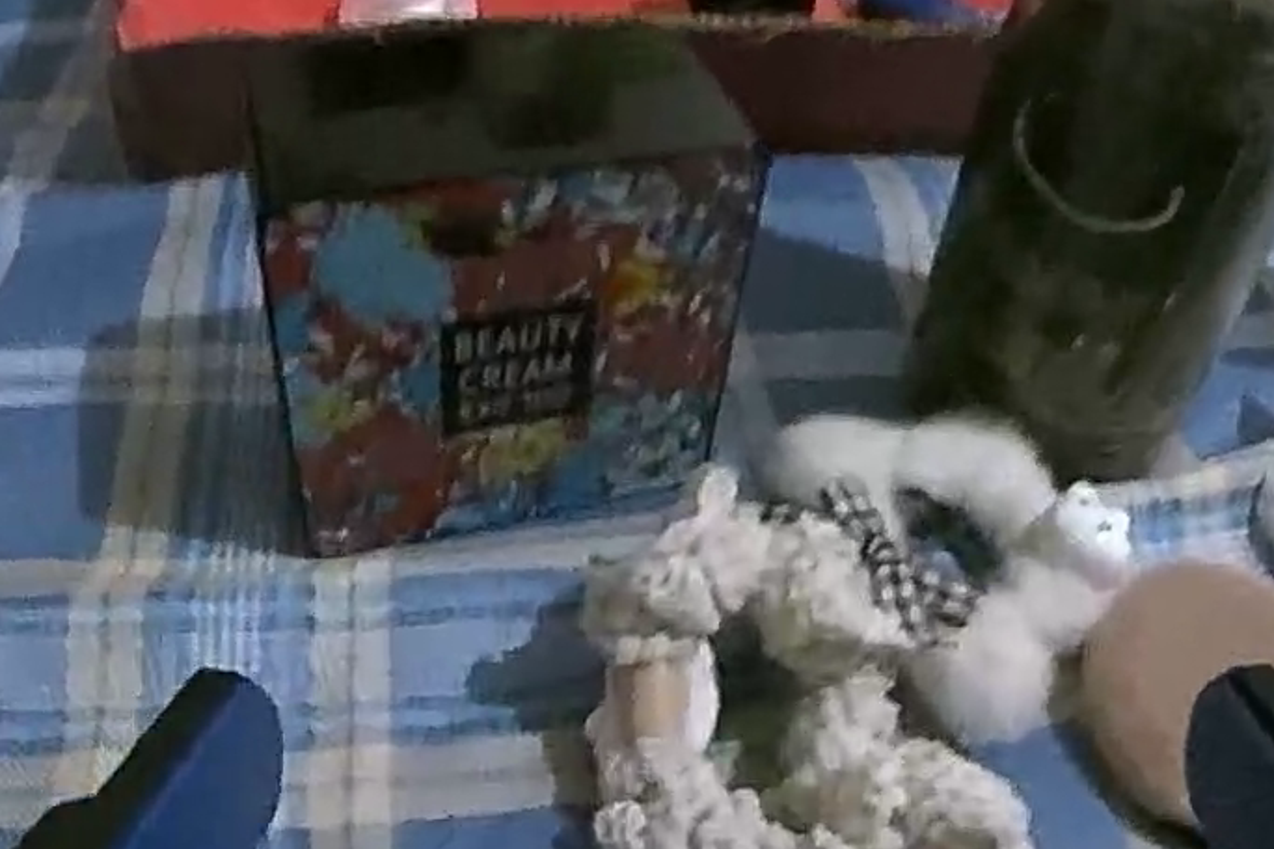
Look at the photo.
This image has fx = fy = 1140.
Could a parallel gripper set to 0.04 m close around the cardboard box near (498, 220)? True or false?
False
